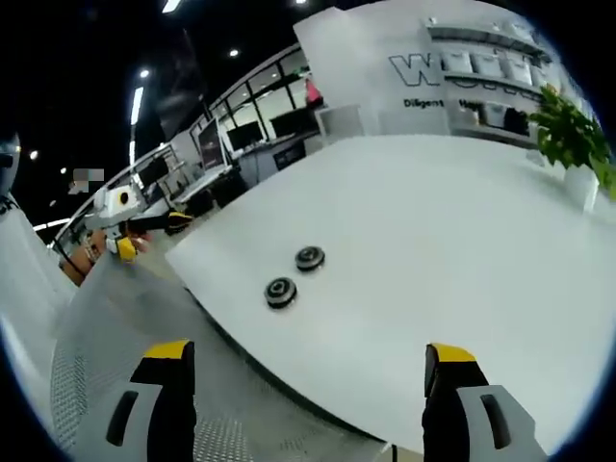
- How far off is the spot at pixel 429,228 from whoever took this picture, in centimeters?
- 28.2 centimeters
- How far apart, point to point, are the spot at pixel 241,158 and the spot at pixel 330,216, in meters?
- 2.430 meters
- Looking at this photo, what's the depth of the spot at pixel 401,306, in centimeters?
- 19.9 centimeters
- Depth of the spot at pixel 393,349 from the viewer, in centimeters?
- 16.5 centimeters
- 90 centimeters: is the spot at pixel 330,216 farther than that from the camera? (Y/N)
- N
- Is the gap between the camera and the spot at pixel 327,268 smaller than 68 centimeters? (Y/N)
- Y
